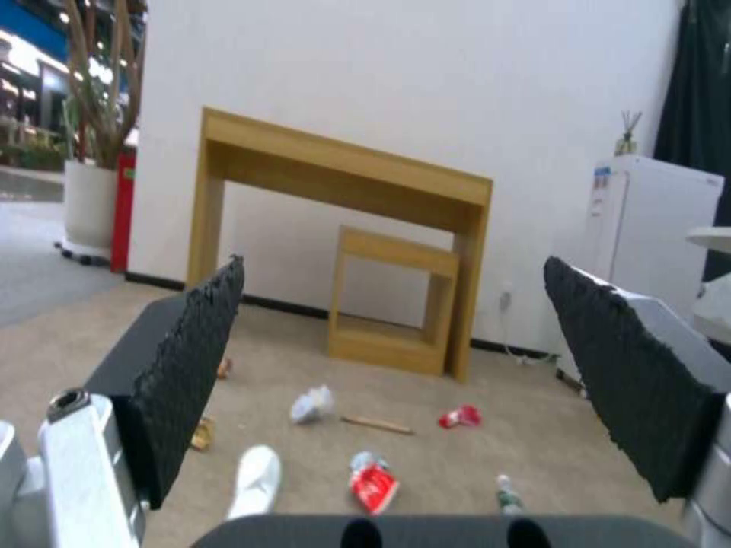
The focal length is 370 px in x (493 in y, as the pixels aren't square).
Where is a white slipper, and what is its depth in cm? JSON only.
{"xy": [260, 466], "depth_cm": 87.0}
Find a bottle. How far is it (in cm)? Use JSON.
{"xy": [514, 501], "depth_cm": 93.4}
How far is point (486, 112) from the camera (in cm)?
230.2
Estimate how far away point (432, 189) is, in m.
1.699
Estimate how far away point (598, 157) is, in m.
2.411
